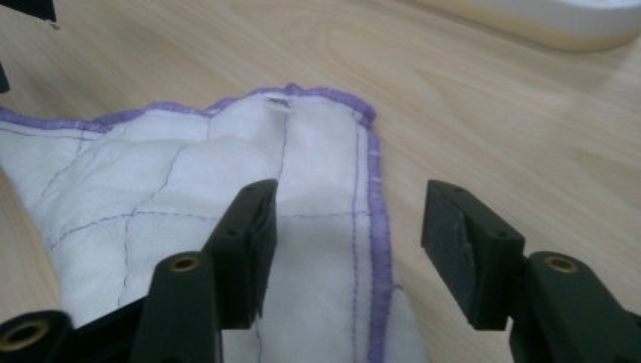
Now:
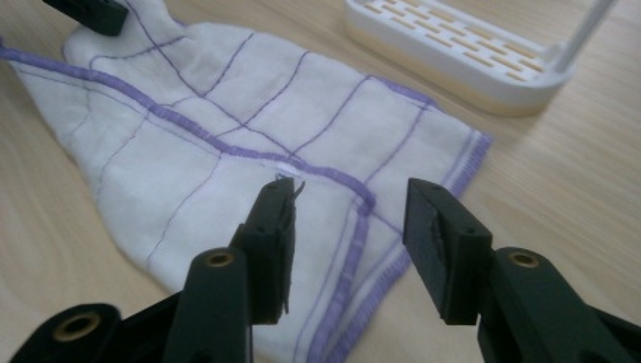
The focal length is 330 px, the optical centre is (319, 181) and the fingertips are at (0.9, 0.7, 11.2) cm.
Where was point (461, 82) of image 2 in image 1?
[528, 18]
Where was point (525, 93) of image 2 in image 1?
[614, 16]
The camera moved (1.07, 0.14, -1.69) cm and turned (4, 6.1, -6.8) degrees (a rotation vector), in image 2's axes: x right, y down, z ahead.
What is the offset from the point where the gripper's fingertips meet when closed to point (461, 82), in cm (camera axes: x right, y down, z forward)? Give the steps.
Same point in image 1: (528, 18)
Lens distortion: small
Without the rotation = (528, 18) rotated by (-4, -6.1, 6.8) degrees = (491, 76)
Parallax in x = 491 - 461 = 30 px
Pixels from centre = 491 - 319 = 172 px
Depth = (focal length * move right - pixels from centre * move ahead) / parallax = (330 * 1.07 - 172 * (-1.69)) / 30 = (353.1 - (-290.68)) / 30 = 643.78 / 30 = 21.5 cm
Right of the camera = (x - centre x) * depth / focal length = (461 - 319) * 21.5 / 330 = 9.3 cm
Down from the camera = (y - centre y) * depth / focal length = (82 - 181) * 21.5 / 330 = -6.5 cm
Offset = (right, down, depth) - fingertips = (9.3, -6.5, 21.5) - (0.9, 0.7, 11.2) = (8.4, -7.2, 10.3) cm
Is that point where the fingertips would close? no
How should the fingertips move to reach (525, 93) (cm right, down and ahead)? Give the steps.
Same point in image 1: (614, 16)
Lens distortion: small
Without the rotation = (614, 16) rotated by (-4, -6.1, 6.8) degrees = (563, 86)
Parallax in x = 563 - 525 = 38 px
Pixels from centre = 563 - 319 = 244 px
Depth = (focal length * move right - pixels from centre * move ahead) / parallax = (330 * 1.07 - 244 * (-1.69)) / 38 = (353.1 - (-412.36)) / 38 = 765.46 / 38 = 20.1 cm
Right of the camera ~ 12.7 cm
Down from the camera ~ -5.4 cm
Offset = (right, down, depth) - fingertips = (12.7, -5.4, 20.1) - (0.9, 0.7, 11.2) = (11.8, -6.1, 8.9) cm
Is that point where the fingertips would close? no
